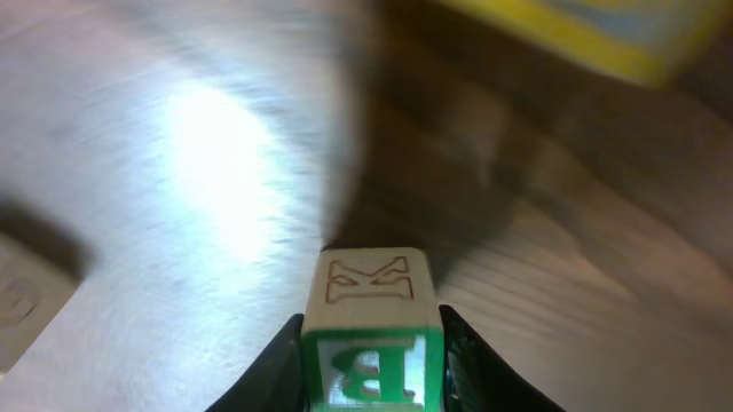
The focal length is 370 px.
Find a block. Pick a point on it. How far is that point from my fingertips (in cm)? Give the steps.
Where the fingertips would meet: pixel (362, 340), depth: about 9.5 cm
Block: pixel (372, 326), depth: about 8.0 cm
Ahead = object depth - fingertip depth = 8.0 - 9.5 = -1.5 cm
Right of the fingertips: about 0.2 cm
Down from the fingertips: about -0.8 cm
Distance = sqrt(ahead^2 + right^2 + down^2) = sqrt((-1.5)^2 + 0.2^2 + (-0.8)^2) = 1.7 cm
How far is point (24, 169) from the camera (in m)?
0.090
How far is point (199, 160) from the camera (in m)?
0.089
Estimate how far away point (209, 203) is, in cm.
9.6
